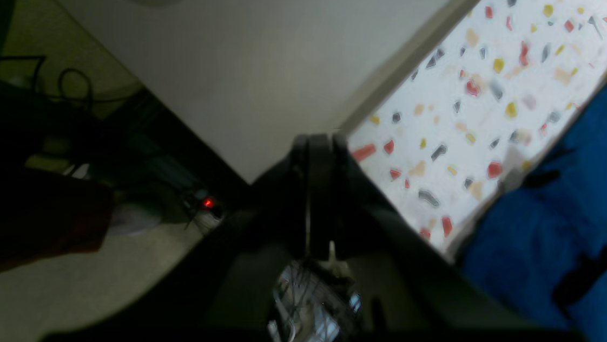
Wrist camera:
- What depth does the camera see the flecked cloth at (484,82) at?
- About 8.6 inches.
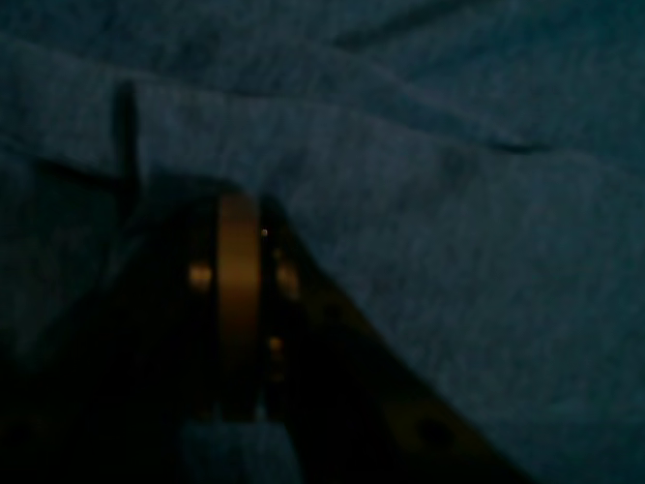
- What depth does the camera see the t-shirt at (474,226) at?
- About 5.3 inches.
